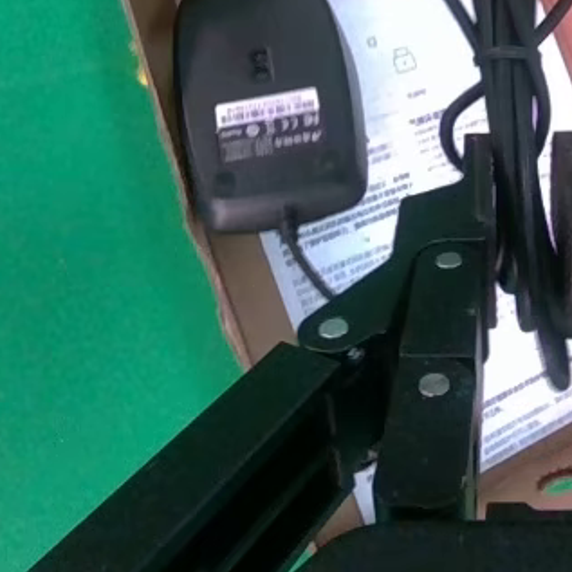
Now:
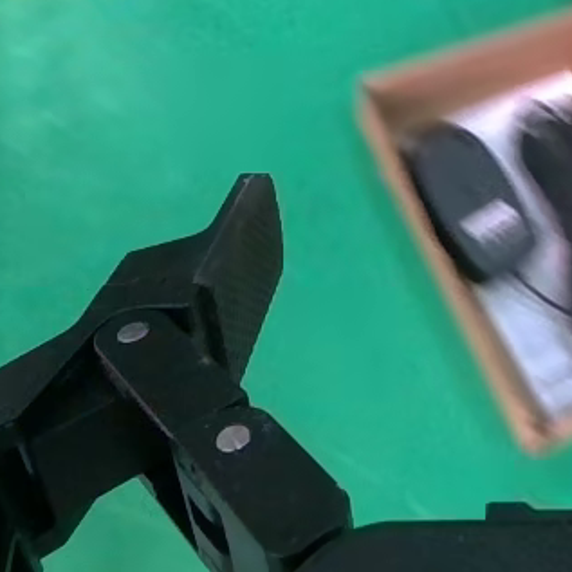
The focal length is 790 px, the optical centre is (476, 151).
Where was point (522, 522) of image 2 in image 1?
on the gripper
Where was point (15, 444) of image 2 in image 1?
on the gripper
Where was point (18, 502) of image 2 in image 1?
on the gripper
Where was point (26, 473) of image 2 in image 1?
on the gripper
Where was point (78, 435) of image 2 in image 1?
on the gripper
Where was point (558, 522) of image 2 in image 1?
on the gripper
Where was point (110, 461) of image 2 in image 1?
on the gripper
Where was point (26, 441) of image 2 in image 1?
on the gripper
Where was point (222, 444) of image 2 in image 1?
on the gripper
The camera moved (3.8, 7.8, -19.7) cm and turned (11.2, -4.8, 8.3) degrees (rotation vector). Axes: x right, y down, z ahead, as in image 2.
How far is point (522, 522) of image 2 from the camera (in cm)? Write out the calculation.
Match in image 1: it moves with the camera, so can't triangulate
Estimated depth ≈ 6.9 cm
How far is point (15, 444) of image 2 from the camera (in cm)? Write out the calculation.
Match in image 1: it moves with the camera, so can't triangulate
Estimated depth ≈ 8.6 cm
